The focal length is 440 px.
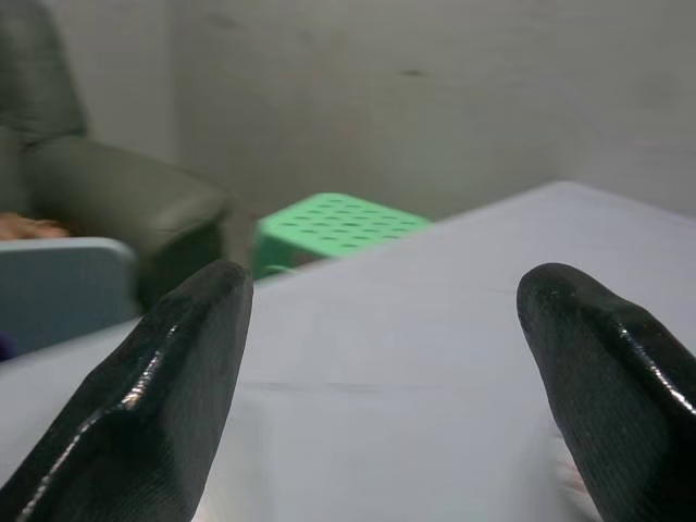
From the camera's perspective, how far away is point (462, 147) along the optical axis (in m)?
0.821

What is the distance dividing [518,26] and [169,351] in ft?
2.896

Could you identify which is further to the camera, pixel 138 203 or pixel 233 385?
pixel 138 203

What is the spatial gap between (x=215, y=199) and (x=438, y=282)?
0.626 metres

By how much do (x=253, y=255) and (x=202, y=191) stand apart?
7.49 inches

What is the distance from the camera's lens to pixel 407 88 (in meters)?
0.853

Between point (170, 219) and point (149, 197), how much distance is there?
0.242ft

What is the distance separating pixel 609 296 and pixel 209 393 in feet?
0.233

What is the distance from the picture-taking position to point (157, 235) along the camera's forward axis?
2.567 feet

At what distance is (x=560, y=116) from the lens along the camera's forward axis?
2.560ft

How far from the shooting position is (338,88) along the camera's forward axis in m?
0.961

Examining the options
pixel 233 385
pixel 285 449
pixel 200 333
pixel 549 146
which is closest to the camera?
pixel 200 333

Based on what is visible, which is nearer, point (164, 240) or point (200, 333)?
point (200, 333)

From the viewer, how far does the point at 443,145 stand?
0.839 metres

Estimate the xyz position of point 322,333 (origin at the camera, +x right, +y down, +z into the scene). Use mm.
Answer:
(-14, 44, 253)

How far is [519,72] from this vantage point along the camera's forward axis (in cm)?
77.6

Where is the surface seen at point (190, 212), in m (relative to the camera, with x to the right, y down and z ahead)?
(-0.288, -0.081, 0.817)

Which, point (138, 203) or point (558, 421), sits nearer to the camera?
point (558, 421)

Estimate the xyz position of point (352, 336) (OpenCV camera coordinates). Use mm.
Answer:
(4, 46, 254)

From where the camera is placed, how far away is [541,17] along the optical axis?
0.766m

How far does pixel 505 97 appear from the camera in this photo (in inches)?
30.87

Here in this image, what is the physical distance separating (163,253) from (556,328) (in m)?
0.795

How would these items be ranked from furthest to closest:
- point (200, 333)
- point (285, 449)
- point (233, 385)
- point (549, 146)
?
1. point (549, 146)
2. point (285, 449)
3. point (233, 385)
4. point (200, 333)
